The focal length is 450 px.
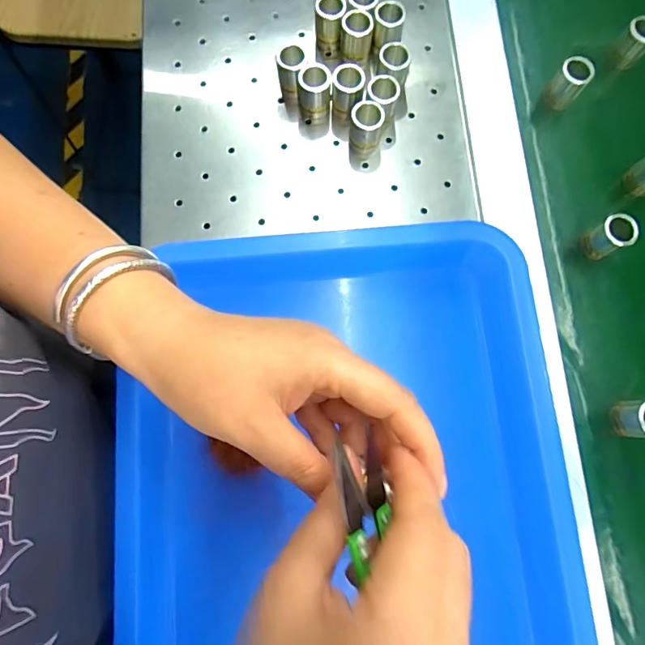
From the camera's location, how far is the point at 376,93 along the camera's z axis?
12.36 inches

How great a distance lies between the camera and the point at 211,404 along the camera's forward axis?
0.180 meters

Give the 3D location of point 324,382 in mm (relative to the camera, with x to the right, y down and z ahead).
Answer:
(1, 24, 184)

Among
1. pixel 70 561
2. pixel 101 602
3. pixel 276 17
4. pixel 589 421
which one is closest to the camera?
pixel 70 561

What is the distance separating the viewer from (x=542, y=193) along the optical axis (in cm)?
34.0

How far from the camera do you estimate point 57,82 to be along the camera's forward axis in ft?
3.636

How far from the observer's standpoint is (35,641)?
19.1 centimetres

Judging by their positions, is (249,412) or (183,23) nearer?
(249,412)

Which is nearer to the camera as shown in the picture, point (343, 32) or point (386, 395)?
point (386, 395)

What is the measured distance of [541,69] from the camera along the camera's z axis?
364mm

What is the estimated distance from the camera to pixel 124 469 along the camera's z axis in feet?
0.923

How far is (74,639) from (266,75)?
38.1 centimetres

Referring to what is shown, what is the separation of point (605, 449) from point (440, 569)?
22.7 cm

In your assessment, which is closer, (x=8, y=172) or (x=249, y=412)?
(x=249, y=412)

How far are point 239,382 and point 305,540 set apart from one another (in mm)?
63

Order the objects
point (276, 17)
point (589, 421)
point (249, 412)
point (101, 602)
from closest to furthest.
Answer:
point (249, 412) → point (101, 602) → point (589, 421) → point (276, 17)

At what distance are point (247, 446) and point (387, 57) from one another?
29.0 centimetres

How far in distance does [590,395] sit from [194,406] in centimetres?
27.1

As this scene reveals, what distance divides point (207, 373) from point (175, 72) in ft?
0.952

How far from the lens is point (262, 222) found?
329 mm

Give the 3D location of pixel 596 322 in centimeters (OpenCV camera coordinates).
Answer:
(19.6, 0.0, 32.3)

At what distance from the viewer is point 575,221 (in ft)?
1.116

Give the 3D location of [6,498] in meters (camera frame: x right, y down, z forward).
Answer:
(-0.130, 0.072, 0.185)
